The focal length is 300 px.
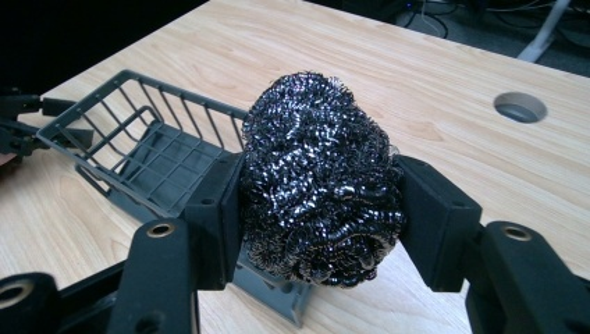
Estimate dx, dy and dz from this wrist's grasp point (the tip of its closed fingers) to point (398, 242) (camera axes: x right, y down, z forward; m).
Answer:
(0.077, 0.056, 0.136)

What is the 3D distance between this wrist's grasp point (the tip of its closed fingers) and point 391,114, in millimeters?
256

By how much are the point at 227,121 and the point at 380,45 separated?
0.240 metres

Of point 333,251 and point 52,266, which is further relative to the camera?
point 52,266

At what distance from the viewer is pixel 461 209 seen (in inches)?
2.80

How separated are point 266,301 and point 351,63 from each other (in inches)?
12.37

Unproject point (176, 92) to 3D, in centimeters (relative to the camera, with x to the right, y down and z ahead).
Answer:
(-9.8, -6.1, 24.9)

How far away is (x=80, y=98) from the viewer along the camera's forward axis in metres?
0.437

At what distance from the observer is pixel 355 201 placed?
78 millimetres

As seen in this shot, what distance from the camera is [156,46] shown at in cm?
49.9

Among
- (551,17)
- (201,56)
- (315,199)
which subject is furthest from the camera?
(551,17)

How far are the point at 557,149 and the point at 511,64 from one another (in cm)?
13.6

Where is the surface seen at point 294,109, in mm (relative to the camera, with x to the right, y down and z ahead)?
(0, -17, 92)

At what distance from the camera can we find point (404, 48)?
41.2 centimetres

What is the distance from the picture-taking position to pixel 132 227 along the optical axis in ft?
0.951

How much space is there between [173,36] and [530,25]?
1.725 metres

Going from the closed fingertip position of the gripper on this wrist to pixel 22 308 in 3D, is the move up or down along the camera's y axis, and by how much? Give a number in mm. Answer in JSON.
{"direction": "down", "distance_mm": 17}

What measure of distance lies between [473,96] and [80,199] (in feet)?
1.466

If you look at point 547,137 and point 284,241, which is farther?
point 547,137

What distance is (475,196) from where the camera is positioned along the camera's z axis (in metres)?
0.265

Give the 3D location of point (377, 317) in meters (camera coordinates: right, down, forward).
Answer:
(0.060, 0.109, 0.217)

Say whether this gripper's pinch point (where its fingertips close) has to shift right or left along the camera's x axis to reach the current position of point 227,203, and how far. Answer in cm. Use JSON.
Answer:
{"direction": "left", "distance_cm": 2.5}

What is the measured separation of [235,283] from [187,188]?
0.298ft

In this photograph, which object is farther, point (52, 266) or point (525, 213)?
point (52, 266)

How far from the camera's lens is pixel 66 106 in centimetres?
39.1

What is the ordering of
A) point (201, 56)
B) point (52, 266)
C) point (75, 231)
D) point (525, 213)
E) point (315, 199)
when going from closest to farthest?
point (315, 199) < point (525, 213) < point (52, 266) < point (75, 231) < point (201, 56)

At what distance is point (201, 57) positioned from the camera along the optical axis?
0.461 m
